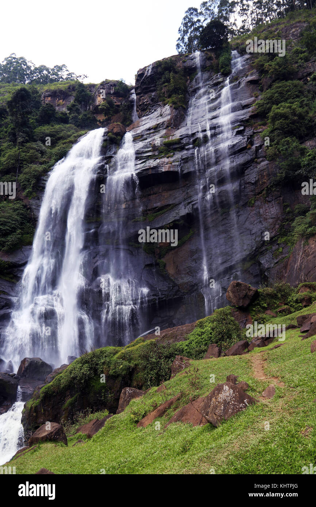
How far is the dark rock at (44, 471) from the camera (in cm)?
540.2
